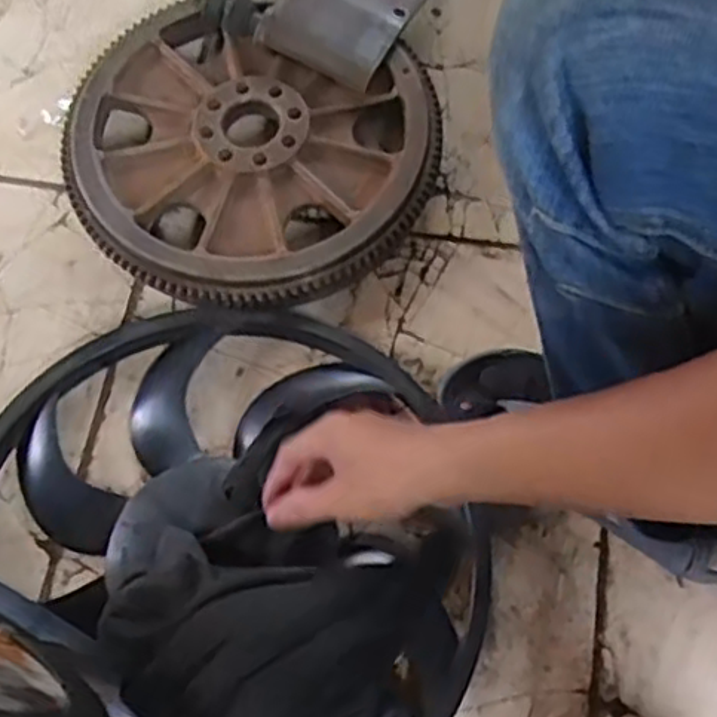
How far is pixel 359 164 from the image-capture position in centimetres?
74.2

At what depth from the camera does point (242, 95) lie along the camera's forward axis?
0.763 m

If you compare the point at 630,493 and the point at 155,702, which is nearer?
the point at 630,493

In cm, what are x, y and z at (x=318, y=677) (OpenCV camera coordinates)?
(-2.2, 17.7, 48.7)

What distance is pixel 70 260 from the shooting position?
0.759 metres

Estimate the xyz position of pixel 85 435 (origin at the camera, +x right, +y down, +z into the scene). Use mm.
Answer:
(-217, 61, 704)

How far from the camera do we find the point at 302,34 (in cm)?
76.6

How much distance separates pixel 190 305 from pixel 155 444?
0.389 feet

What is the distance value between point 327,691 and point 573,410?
0.707ft

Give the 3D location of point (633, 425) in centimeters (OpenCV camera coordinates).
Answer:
(11.9, 2.9, 37.7)

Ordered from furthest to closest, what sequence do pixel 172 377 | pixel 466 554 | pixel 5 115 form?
1. pixel 5 115
2. pixel 172 377
3. pixel 466 554

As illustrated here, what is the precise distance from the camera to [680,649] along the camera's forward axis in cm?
62.4

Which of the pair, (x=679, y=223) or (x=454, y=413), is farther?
(x=454, y=413)

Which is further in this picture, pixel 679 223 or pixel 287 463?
pixel 287 463

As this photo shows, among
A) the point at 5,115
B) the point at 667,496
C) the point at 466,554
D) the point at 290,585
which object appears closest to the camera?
the point at 667,496

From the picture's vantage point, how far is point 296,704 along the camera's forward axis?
1.565 ft

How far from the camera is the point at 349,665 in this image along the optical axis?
497mm

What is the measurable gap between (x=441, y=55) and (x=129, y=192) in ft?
1.071

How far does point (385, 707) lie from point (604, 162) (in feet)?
1.341

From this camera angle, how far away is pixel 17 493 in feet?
2.233

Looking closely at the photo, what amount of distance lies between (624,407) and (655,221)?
9.4 centimetres

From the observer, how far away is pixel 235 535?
0.603 m

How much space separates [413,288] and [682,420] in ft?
1.319
